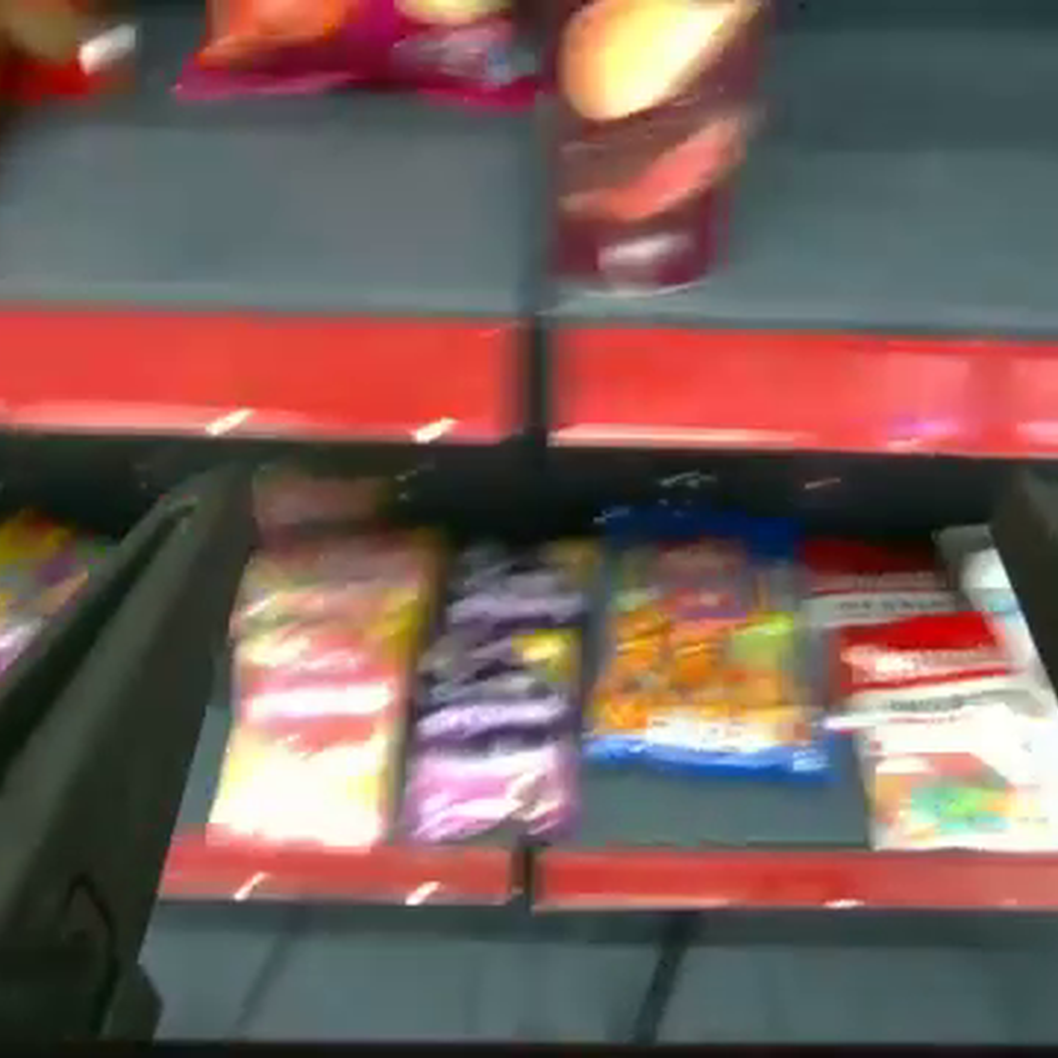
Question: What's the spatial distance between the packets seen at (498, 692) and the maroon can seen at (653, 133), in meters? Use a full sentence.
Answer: The maroon can seen at (653, 133) lies at a distance from the packets seen at (498, 692) of about 0.460 meters.

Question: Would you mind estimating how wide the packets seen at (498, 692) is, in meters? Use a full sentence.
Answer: To grasp the packets seen at (498, 692), the gripper must open about 0.117 meters.

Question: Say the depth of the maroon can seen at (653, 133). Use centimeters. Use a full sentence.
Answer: From the viewpoint of this photo, the maroon can seen at (653, 133) is 29.6 centimeters away.

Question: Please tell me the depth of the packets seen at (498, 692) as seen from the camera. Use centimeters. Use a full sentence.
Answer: In camera coordinates, the packets seen at (498, 692) has a depth of 68.5 centimeters.

